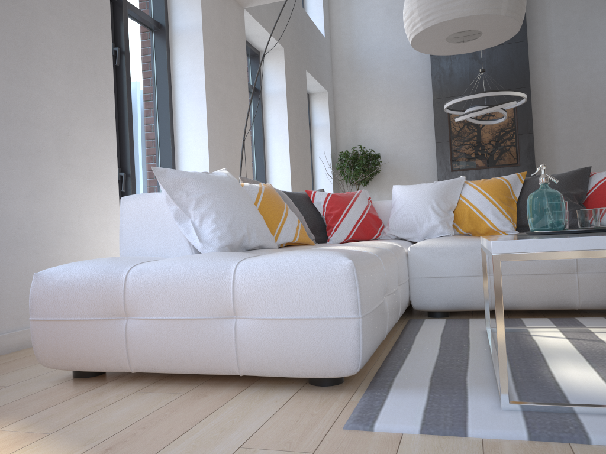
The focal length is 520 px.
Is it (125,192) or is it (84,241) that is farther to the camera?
(125,192)

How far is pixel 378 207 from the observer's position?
12.6 ft

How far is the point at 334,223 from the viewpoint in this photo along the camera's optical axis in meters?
3.51

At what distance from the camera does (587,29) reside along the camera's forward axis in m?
8.32

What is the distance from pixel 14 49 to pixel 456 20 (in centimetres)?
221

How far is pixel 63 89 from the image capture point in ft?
9.86

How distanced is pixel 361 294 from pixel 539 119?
26.5 ft

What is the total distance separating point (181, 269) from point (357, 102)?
8.12 meters

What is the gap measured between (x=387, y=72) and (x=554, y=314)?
7.21m

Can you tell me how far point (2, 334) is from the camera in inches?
98.6

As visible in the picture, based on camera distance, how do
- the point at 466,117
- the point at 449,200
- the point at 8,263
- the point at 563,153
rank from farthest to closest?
1. the point at 563,153
2. the point at 466,117
3. the point at 449,200
4. the point at 8,263

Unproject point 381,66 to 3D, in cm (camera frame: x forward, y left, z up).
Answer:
(929, -139, 284)

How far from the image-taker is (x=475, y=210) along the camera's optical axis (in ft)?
11.0

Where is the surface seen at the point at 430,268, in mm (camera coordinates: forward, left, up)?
(2810, -683, -223)

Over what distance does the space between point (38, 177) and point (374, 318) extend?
2.03 metres

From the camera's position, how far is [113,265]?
74.9 inches

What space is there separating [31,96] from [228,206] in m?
1.34

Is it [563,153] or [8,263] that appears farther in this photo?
[563,153]

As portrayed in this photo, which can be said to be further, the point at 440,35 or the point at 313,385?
the point at 440,35

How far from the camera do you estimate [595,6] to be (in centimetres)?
829

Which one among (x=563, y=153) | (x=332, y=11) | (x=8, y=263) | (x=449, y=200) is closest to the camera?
(x=8, y=263)

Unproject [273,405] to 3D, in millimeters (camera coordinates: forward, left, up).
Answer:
(1515, 85, -517)

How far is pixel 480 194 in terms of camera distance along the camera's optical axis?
3.38 m
